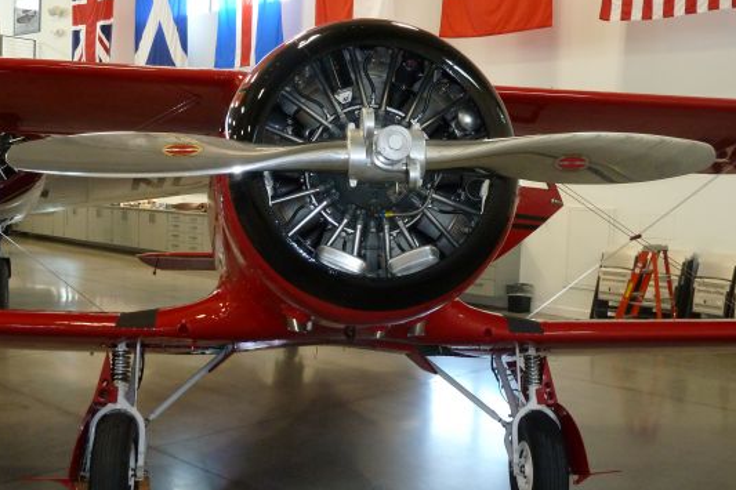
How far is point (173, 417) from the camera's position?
447 cm

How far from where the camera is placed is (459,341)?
316cm

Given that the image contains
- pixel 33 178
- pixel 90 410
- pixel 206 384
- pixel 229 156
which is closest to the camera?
pixel 229 156

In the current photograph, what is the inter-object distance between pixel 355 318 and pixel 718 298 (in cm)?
587

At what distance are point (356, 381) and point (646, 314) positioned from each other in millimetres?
3524

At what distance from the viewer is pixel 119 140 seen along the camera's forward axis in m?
2.21

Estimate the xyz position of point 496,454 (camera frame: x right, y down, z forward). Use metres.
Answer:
(0.66, 1.08, 3.93)

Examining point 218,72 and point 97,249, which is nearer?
point 218,72

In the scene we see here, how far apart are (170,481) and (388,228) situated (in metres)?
1.75

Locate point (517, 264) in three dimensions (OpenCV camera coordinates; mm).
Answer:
(1803, 234, 9288)

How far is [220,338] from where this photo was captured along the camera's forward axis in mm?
3051

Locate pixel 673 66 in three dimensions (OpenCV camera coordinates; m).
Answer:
(3.23, -1.88, 8.12)

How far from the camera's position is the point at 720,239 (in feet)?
25.8

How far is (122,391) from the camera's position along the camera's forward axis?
302 cm

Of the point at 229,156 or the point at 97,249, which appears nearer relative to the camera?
the point at 229,156

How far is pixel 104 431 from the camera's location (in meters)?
2.85

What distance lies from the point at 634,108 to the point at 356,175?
1940 millimetres

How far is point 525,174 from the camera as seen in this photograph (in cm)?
231

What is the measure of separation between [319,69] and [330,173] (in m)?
0.35

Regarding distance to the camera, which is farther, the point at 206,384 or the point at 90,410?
the point at 206,384

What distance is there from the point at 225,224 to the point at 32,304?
7.09 m

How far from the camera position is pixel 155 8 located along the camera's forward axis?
42.8 ft

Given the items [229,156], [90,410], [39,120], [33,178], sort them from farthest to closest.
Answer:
[33,178] > [39,120] > [90,410] > [229,156]
